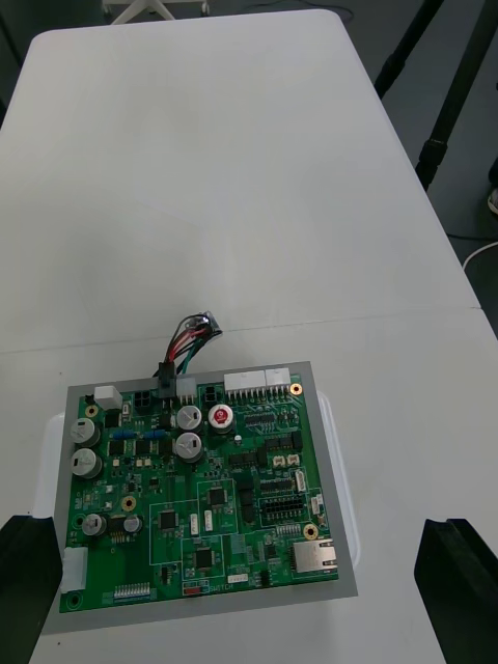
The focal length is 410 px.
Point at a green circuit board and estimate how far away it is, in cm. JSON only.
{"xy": [246, 505], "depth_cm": 27.3}
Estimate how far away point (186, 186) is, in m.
0.67
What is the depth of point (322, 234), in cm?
60.2
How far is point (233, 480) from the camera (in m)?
0.28
